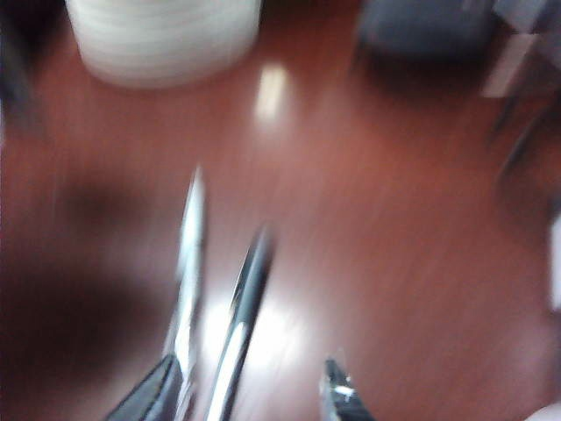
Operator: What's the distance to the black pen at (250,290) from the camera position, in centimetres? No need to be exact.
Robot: 22 cm.
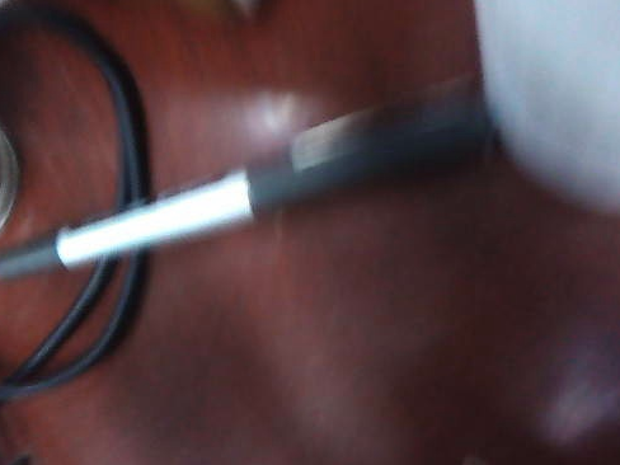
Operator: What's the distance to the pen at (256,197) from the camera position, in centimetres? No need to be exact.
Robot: 14 cm.
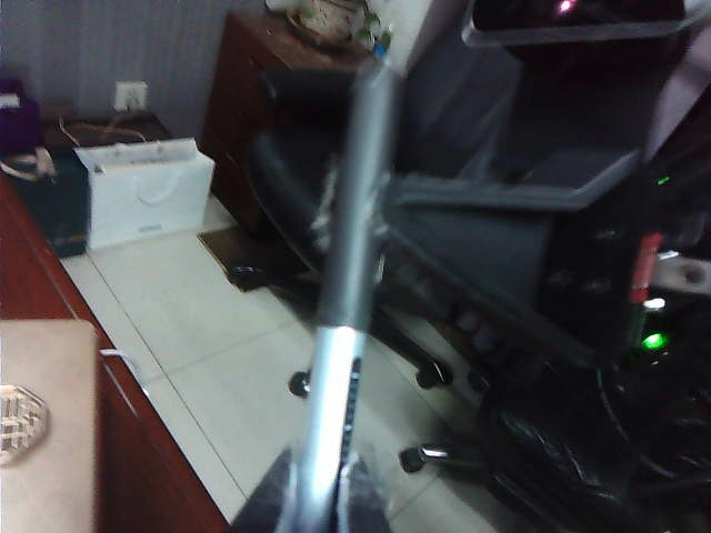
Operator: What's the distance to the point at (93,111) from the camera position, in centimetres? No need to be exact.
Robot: 145 cm.
